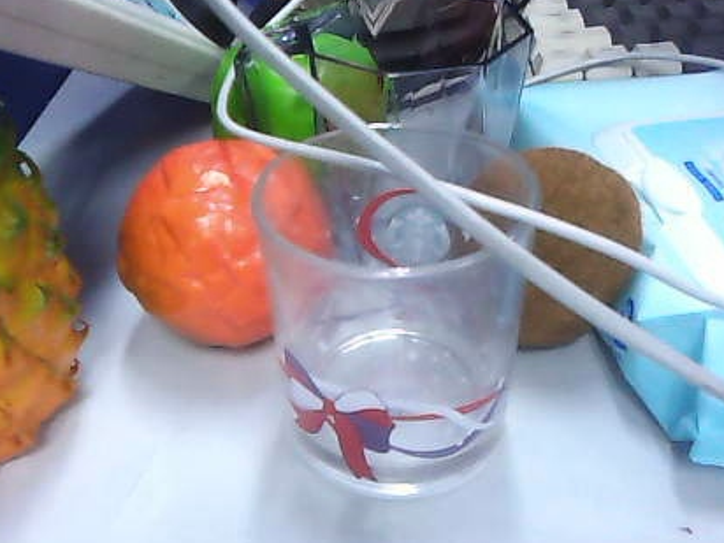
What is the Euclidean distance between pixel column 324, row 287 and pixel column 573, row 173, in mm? ~114 mm
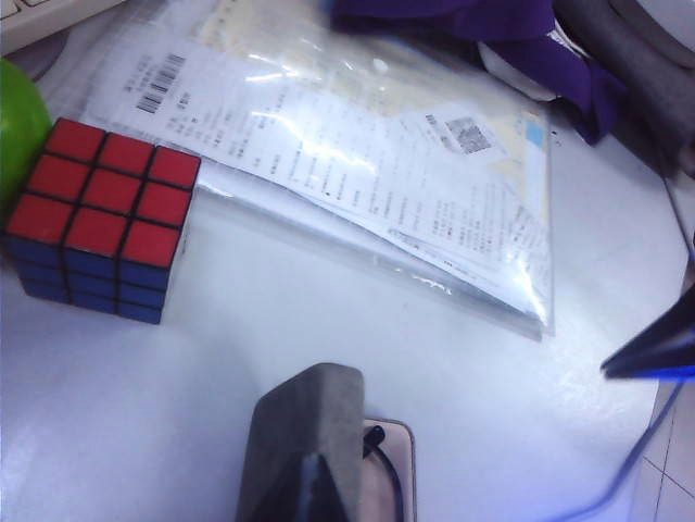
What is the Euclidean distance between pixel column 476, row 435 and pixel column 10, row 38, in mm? ~312 mm
